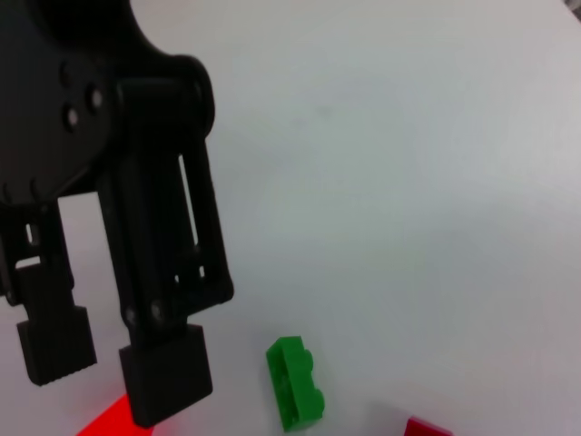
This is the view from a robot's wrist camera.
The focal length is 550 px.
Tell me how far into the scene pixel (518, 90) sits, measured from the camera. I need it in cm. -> Depth: 25.0 centimetres.
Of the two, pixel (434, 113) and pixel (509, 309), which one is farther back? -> pixel (434, 113)
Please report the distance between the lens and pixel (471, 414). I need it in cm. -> I'd estimate 19.5 centimetres.
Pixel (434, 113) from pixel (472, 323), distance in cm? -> My estimate is 9.9 centimetres.
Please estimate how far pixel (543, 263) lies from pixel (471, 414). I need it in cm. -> Just about 6.4 centimetres.
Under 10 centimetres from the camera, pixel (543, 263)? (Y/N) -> N
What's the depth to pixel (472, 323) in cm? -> 20.9 centimetres from the camera.
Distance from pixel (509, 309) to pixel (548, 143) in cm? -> They're about 7.6 centimetres apart.
